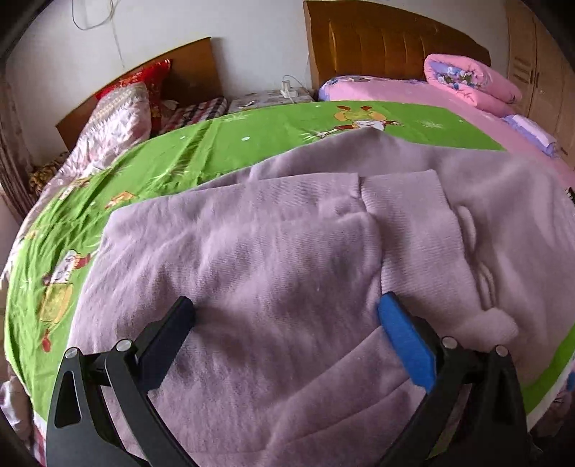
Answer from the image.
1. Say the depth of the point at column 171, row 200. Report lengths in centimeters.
15.4 cm
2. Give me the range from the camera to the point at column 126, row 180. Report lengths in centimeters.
27.5 cm
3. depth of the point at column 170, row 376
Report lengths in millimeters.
86 mm
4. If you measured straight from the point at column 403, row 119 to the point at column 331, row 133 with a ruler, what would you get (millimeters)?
169 mm
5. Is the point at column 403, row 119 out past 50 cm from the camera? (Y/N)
N
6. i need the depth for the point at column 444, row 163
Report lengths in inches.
7.1 in
